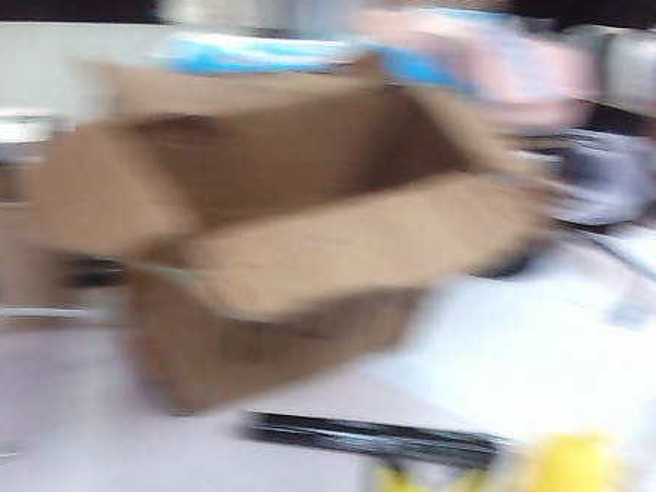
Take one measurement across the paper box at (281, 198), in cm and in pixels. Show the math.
Physical span ≈ 20.9 cm
Opposite edges: (186, 75), (392, 343)
Span in pixels = √((392 - 186)² + (343 - 75)²) = 338 px
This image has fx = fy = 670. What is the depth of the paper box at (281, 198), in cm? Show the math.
Depth = focal length · physical span / span in pixels = 670 · 20.9 / 338 = 41.4 cm
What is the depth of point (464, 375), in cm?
43.9
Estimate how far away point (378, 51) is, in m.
0.452
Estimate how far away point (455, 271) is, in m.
0.325
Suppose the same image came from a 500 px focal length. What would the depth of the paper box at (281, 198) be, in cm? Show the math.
Depth = focal length · physical span / span in pixels = 500 · 20.9 / 338 = 30.9 cm
